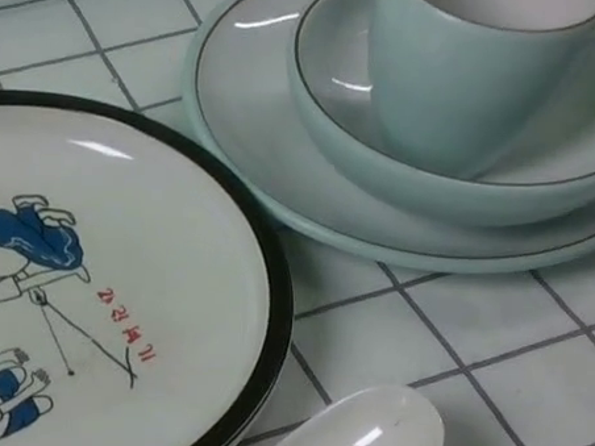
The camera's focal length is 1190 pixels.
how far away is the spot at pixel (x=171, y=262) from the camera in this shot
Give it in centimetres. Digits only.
40.5

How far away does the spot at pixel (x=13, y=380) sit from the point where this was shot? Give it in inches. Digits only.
14.3

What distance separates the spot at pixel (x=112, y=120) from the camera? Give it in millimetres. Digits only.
432

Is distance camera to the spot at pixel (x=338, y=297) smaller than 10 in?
no

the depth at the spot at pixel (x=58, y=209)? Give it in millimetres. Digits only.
418

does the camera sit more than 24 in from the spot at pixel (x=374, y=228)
no

